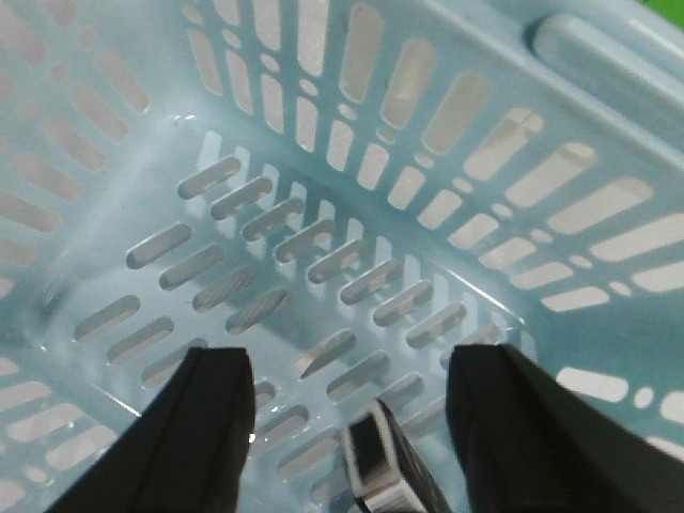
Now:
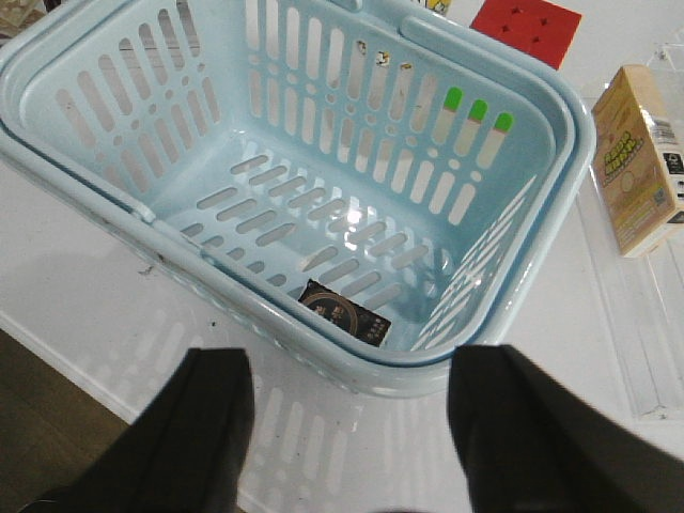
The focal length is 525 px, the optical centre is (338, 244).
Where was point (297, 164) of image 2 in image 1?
[290, 174]
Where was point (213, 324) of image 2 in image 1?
hidden
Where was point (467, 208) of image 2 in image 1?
[586, 307]
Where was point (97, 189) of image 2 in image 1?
out of view
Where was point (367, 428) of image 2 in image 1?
out of view
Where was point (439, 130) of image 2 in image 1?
[571, 218]
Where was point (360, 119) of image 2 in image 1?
[405, 153]
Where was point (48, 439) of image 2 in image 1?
hidden
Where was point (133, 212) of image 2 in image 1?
out of view
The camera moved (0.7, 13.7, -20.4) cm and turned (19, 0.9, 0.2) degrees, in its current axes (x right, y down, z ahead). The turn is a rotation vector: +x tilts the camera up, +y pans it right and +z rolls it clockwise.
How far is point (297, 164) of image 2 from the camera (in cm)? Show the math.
In image 1: (290, 174)
Lens distortion: small
Corrected for the turn = (290, 174) rotated by (-19, -0.9, -0.2) degrees = (281, 350)
Parallax in y = 350 − 164 = 186 px
Pixels from centre = 350 − 244 = 106 px
Depth = (focal length × move down − pixels from centre × move ahead) ÷ parallax = (525 × 13.7 − 106 × (-20.4)) ÷ 186 = (7192.5 − (-2162.4)) ÷ 186 = 9354.9 ÷ 186 = 50.3 cm
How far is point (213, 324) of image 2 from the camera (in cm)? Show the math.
In image 1: hidden, so can't triangulate
Depth ≈ 42.7 cm
